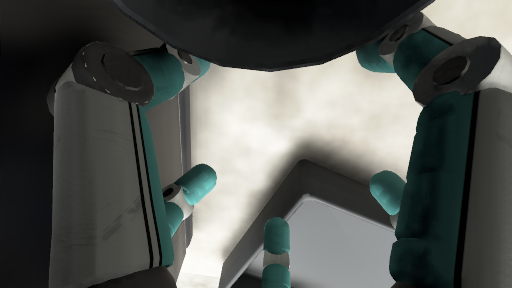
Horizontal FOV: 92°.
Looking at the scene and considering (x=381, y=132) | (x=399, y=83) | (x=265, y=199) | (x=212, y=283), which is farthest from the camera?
(x=212, y=283)

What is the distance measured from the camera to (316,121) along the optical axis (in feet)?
0.707

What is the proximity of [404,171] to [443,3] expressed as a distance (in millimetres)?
142

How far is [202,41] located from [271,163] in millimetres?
188

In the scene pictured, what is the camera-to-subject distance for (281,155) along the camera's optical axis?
23.9 centimetres

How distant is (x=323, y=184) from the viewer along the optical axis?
0.706ft

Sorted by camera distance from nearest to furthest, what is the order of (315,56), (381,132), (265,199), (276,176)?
1. (315,56)
2. (381,132)
3. (276,176)
4. (265,199)

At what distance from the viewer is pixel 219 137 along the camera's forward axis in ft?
0.765

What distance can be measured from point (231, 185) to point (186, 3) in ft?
0.675

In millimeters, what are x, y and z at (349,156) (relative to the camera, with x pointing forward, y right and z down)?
(234, 88, 12)

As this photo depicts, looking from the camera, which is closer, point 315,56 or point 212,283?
point 315,56

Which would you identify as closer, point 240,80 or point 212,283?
point 240,80

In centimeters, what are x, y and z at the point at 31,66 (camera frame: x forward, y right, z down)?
(5.9, -5.4, -1.9)

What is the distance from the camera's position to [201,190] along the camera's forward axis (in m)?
0.146

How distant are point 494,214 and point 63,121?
0.253 ft

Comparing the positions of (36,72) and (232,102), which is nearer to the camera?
(36,72)

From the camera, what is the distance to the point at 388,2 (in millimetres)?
62

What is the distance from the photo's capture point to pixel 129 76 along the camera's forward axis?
0.060 m

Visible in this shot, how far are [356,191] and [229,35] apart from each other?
0.198 meters

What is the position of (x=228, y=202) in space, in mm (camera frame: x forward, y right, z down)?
(283, -31, 67)

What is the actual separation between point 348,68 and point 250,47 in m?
0.139

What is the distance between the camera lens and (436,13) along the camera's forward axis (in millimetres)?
163

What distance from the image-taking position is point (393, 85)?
19.2cm
